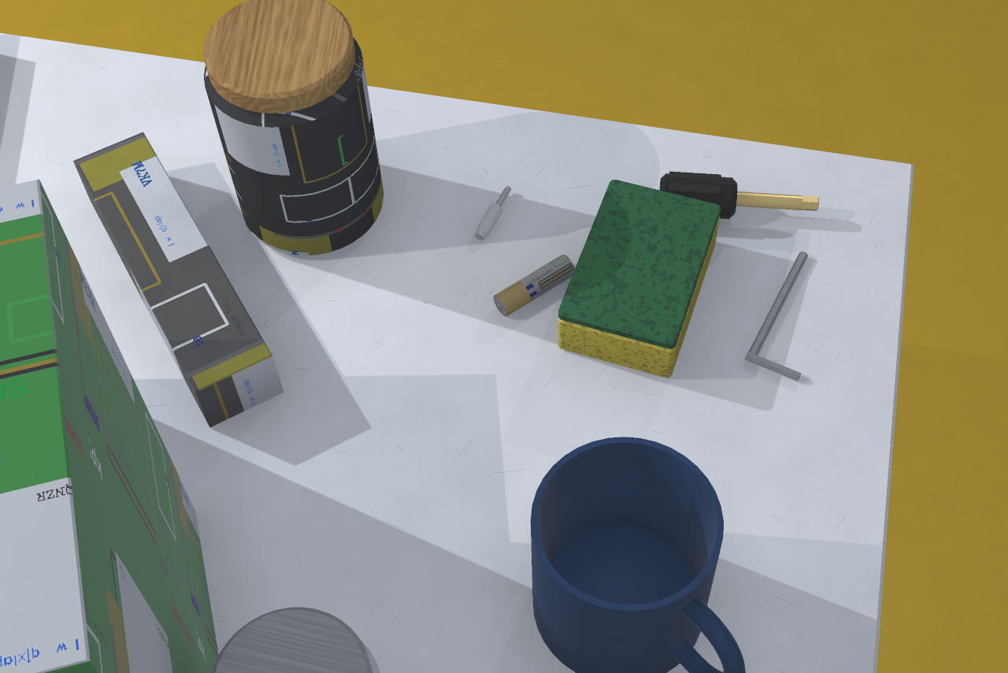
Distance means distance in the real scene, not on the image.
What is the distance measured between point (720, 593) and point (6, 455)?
38.3 cm

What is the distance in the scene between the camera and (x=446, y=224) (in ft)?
2.737

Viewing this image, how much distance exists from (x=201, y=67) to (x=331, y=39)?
0.216 meters

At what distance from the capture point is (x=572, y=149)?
866 mm

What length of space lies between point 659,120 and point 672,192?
1.048 metres

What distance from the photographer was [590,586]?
0.694 meters

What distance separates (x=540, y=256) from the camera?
2.685ft

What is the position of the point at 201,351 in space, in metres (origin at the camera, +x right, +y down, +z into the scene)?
(-0.164, 0.008, 0.740)

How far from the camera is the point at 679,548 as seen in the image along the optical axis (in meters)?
0.699

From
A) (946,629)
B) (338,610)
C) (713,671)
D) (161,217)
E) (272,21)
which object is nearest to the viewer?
(713,671)

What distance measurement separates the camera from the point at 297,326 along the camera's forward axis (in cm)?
79.5

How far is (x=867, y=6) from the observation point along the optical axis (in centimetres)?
194.6

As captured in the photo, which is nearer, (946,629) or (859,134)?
(946,629)

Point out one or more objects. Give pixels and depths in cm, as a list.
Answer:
- mug (628, 553): 70.3 cm
- jar (294, 123): 72.5 cm

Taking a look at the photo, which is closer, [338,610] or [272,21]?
[338,610]

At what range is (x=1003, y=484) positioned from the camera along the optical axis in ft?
4.963

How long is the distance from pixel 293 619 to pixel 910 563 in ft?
3.481

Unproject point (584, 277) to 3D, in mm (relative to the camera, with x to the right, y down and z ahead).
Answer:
(45, -33, 764)
